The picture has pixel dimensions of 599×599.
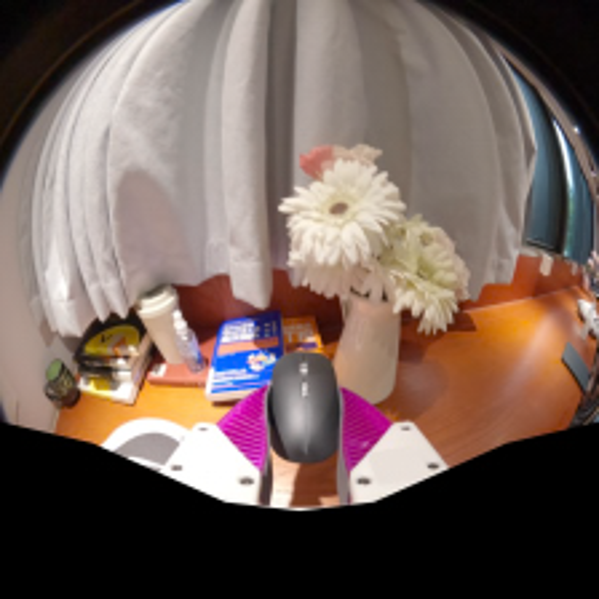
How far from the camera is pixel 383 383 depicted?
367mm

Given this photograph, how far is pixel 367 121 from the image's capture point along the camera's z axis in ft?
0.904

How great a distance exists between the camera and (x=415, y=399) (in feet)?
1.232

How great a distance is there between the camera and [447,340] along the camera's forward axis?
0.504m

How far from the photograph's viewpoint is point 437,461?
0.201 feet

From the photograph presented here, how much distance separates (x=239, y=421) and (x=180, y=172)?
1.201 feet

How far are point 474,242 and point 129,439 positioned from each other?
2.394 ft

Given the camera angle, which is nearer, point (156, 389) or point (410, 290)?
point (410, 290)

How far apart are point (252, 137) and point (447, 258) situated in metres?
0.268

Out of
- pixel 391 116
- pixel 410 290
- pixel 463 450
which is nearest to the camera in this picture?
pixel 410 290

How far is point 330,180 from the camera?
0.718 ft

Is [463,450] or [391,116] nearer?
[463,450]

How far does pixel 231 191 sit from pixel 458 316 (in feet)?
2.225

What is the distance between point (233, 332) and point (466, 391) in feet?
1.709

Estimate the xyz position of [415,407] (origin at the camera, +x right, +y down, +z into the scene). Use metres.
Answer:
(0.215, 0.202, 0.361)

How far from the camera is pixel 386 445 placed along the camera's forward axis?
3.19 inches

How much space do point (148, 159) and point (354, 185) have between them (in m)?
0.288

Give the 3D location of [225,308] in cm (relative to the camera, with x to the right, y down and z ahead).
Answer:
(-17.1, 2.3, 52.4)

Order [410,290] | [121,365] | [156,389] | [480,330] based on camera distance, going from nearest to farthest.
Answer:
[410,290] < [121,365] < [156,389] < [480,330]

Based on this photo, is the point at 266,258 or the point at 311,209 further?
the point at 266,258

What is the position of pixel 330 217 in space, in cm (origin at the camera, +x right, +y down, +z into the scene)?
(2.8, -7.4, 20.5)

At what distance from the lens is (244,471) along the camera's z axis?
0.066 metres

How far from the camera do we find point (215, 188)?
37.5 cm
